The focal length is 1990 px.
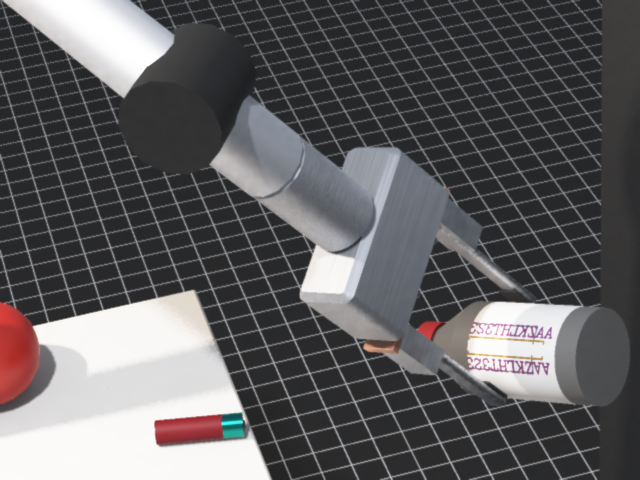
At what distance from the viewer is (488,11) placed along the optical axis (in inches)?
132.32

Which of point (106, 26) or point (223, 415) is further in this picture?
point (223, 415)

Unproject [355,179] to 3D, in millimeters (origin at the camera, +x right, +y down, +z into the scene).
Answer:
(20, -34, 1120)

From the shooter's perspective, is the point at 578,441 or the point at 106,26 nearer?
the point at 106,26

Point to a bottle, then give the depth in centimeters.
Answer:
(539, 350), 118.3 centimeters

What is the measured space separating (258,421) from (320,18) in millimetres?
1058

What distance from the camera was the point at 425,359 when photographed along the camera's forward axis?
1.15 m

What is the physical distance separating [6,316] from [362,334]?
44.1 cm

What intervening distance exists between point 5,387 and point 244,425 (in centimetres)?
18.2

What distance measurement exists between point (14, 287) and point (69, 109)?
483 millimetres

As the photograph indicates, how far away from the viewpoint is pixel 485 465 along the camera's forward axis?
2423mm

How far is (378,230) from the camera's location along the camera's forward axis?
3.610 ft

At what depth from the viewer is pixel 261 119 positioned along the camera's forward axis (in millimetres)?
1027

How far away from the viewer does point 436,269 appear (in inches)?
108.81

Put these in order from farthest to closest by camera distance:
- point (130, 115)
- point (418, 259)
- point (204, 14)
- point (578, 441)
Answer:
point (204, 14)
point (578, 441)
point (418, 259)
point (130, 115)

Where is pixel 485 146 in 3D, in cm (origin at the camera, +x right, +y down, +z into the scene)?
(25.1, -14.2, 301.4)

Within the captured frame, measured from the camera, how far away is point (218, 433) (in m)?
1.45

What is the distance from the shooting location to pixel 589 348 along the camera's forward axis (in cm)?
117.7
